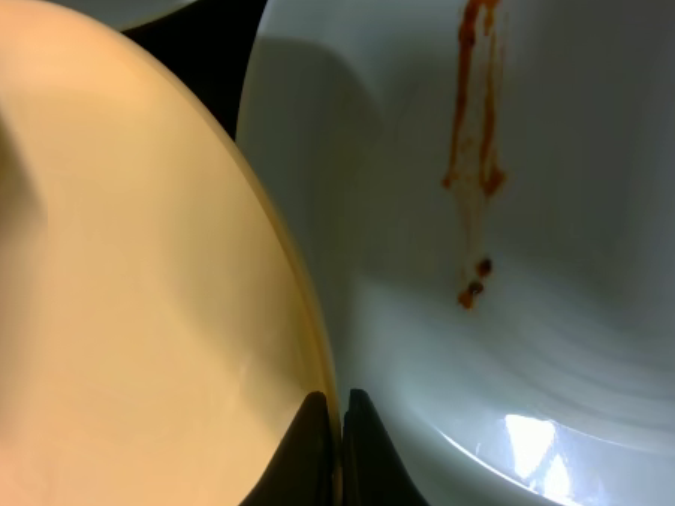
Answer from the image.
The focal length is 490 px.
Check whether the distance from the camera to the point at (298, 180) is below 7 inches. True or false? True.
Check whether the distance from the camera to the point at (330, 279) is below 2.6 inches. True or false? False.
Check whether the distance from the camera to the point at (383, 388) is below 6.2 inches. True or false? True.
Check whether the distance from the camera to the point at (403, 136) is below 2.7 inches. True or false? False.
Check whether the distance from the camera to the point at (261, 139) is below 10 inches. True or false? True.
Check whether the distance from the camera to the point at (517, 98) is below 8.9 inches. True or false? True.
